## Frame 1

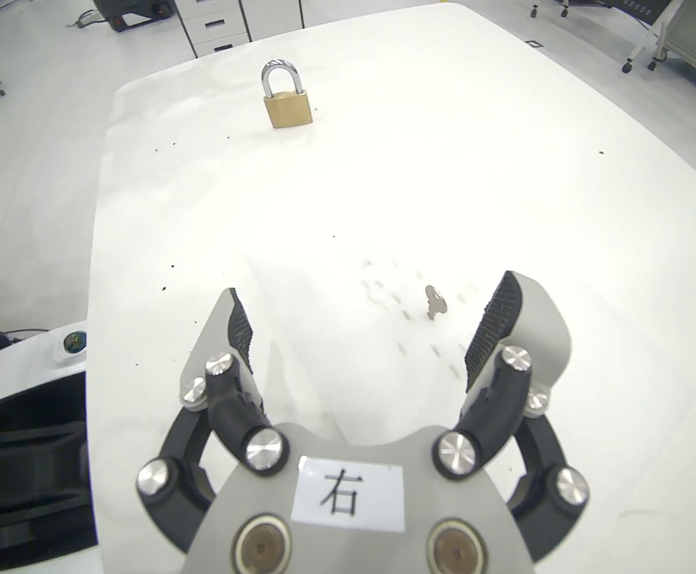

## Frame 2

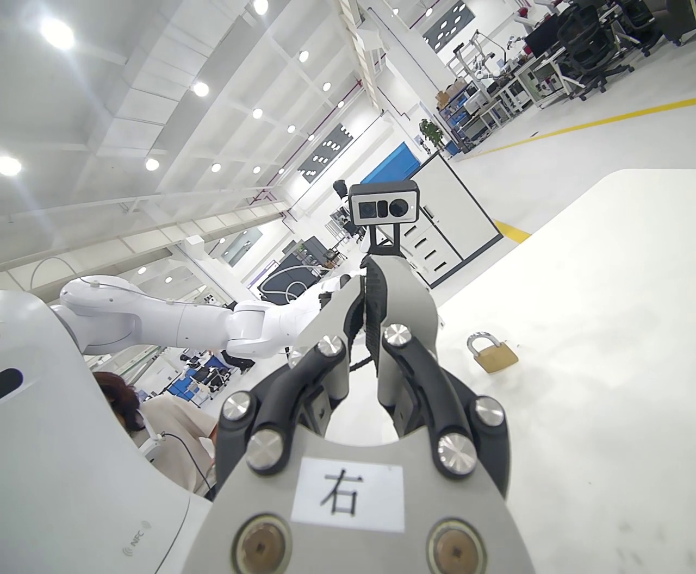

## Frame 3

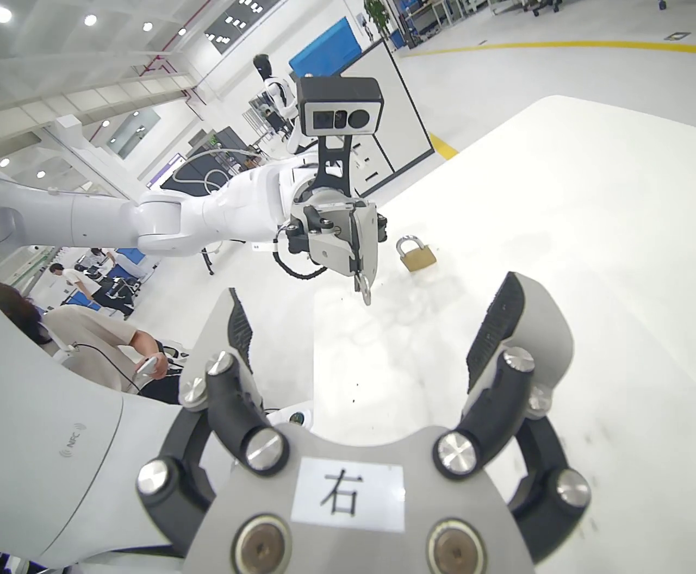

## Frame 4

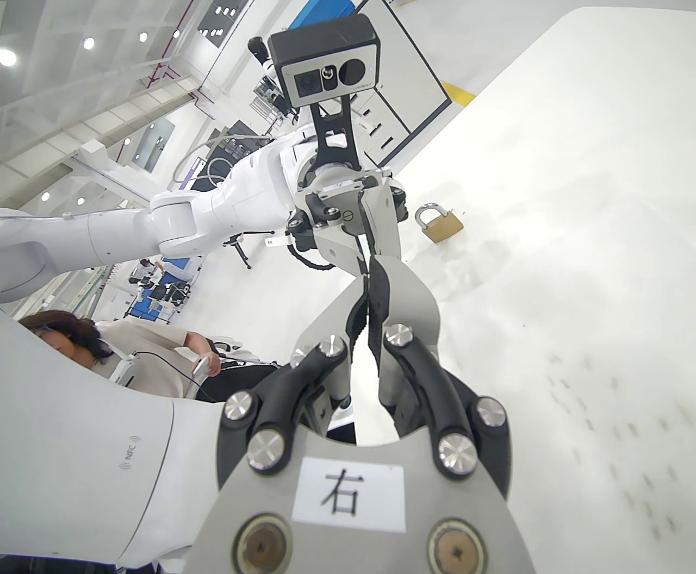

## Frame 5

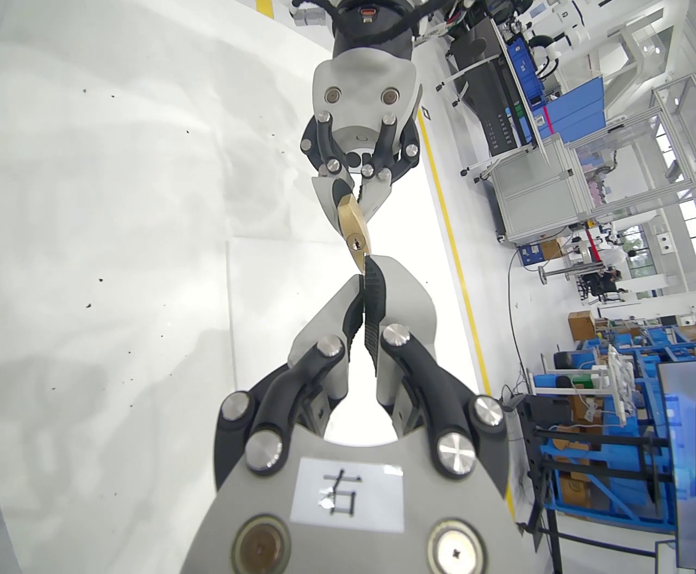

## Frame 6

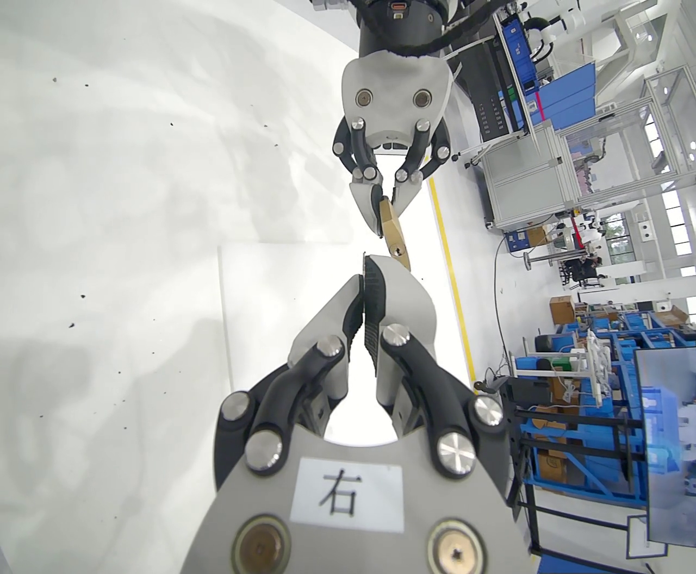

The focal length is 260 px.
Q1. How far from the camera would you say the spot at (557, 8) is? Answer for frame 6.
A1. About 2.593 m.

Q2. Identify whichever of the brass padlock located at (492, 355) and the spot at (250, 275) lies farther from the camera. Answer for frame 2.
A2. The spot at (250, 275).

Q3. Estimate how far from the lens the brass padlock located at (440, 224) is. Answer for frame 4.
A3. About 0.342 m.

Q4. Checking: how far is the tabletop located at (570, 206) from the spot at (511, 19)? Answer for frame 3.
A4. About 5.306 m.

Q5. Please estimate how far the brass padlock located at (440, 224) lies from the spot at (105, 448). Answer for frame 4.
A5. About 0.503 m.

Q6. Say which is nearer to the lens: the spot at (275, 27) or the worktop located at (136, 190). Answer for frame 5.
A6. The worktop located at (136, 190).

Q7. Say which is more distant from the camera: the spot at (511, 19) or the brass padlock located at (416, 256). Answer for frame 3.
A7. The spot at (511, 19).

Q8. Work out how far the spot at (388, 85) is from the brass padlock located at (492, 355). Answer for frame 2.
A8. About 7.795 m.

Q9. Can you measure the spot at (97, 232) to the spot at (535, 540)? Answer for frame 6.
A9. About 4.144 m.

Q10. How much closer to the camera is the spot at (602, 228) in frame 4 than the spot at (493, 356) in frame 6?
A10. 2.291 m.

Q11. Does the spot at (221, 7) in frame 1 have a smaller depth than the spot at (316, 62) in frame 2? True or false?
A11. True.

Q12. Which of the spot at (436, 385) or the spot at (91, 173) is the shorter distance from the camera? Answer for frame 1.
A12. The spot at (436, 385).

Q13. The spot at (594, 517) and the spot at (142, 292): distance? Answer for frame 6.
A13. About 3.743 m.

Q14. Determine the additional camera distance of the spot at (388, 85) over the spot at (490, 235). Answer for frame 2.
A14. About 4.022 m.

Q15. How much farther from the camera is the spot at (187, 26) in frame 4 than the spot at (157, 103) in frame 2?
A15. 1.552 m.

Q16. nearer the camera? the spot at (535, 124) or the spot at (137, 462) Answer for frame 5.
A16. The spot at (137, 462).

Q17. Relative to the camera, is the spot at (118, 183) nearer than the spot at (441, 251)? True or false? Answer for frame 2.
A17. False.

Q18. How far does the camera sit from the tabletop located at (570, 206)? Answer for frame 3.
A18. About 0.305 m.

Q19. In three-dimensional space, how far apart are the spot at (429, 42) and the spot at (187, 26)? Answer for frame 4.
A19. About 5.051 m.

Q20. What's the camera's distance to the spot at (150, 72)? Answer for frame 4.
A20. About 4.925 m.

